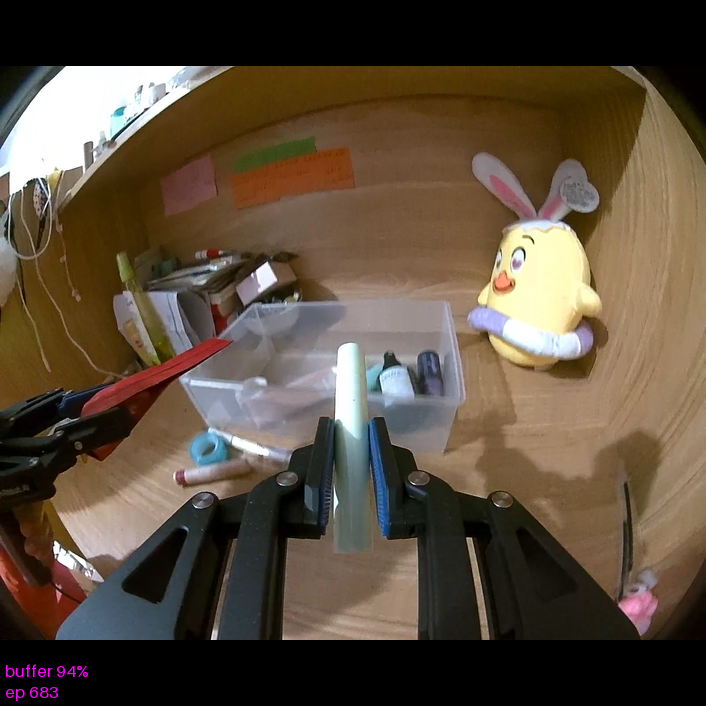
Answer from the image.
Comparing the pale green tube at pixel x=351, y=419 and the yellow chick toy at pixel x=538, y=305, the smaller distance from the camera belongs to the pale green tube.
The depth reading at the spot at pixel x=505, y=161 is 251mm.
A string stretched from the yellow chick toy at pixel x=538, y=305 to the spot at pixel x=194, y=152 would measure 574mm.
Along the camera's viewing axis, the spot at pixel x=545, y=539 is 45mm out.
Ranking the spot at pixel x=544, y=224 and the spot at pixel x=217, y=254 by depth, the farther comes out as the spot at pixel x=217, y=254.
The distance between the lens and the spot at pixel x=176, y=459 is 247mm.
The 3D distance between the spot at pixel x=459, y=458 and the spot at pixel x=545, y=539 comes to 181mm.
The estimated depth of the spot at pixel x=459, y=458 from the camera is 215mm.
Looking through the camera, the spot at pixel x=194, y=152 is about 324mm away.
